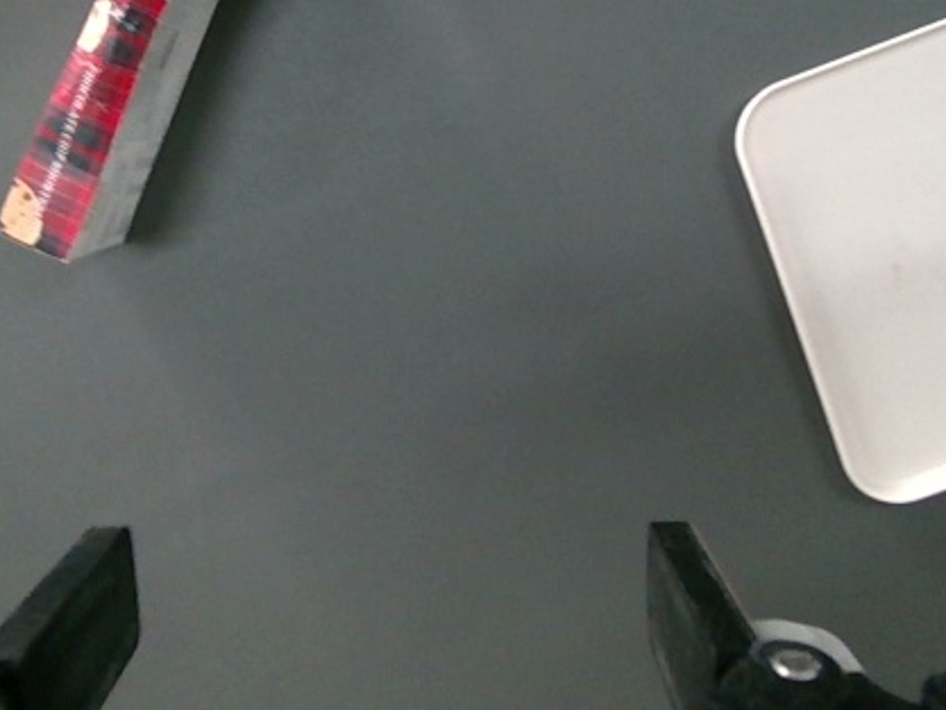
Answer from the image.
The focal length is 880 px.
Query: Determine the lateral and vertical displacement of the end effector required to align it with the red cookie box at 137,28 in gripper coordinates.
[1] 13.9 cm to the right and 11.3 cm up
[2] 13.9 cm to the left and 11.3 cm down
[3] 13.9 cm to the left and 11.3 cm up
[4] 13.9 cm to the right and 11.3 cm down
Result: [3]
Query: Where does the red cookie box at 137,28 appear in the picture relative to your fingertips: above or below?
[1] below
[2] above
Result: [2]
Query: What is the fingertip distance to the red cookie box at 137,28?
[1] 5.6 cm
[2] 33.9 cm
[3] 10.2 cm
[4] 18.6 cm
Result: [2]
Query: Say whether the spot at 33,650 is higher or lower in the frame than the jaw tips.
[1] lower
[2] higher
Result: [1]
